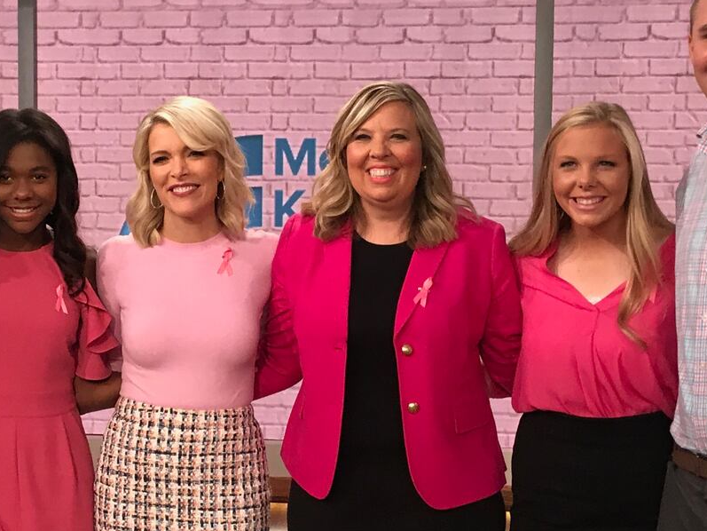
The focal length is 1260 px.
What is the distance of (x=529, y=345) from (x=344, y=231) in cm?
44

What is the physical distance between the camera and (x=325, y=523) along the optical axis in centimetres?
256

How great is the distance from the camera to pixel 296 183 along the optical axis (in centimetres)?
609

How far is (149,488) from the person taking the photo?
2.55 meters

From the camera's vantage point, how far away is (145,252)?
105 inches

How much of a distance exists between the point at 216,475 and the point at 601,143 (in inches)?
39.6

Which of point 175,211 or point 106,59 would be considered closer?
point 175,211

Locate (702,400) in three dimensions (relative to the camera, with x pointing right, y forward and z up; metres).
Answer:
(0.60, 2.27, -0.24)

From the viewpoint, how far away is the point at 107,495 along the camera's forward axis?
8.46 feet

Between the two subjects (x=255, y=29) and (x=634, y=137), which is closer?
(x=634, y=137)

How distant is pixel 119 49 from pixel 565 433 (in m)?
4.17

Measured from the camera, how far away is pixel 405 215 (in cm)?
261

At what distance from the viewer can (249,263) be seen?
266 cm

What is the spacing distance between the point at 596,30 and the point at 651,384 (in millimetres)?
3811

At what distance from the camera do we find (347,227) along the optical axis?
8.58 ft

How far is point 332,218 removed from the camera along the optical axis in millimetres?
2599

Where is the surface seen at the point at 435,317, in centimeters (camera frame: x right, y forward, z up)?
(16, 249, -10)

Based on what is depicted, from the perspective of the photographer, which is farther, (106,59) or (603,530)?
(106,59)

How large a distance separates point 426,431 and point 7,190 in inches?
38.4

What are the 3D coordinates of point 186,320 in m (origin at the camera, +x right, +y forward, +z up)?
(-0.34, 2.57, -0.11)

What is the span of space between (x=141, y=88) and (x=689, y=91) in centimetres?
257
